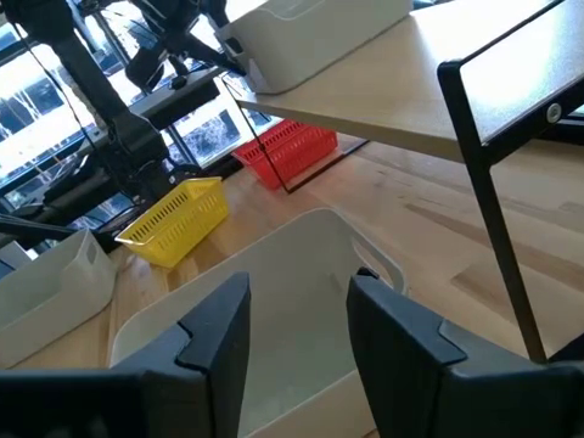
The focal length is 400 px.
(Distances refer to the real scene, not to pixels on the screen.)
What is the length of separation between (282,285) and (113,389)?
30.7cm

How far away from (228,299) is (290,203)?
45.3 cm

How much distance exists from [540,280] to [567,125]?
0.186 meters

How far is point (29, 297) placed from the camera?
1.978ft

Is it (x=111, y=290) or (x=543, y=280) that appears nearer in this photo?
(x=543, y=280)

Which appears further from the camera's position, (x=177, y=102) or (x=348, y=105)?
(x=177, y=102)

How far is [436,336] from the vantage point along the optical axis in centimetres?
7.1

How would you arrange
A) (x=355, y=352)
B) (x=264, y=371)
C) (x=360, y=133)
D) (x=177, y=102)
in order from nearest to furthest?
1. (x=355, y=352)
2. (x=360, y=133)
3. (x=264, y=371)
4. (x=177, y=102)

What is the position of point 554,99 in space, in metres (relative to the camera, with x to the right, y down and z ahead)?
(0.103, -0.047, 0.162)

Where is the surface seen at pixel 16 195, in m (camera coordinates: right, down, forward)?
(-1.803, -0.156, 2.424)

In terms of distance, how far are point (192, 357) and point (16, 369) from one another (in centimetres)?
59.4

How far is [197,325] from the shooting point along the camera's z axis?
7.1 cm

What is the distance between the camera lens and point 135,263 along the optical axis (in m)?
0.609

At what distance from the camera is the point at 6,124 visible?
7.568 ft

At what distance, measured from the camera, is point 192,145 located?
2.731 meters

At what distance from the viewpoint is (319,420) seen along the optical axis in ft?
0.702

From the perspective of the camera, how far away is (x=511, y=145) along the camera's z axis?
162 millimetres

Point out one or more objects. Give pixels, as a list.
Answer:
- plank (439,116)
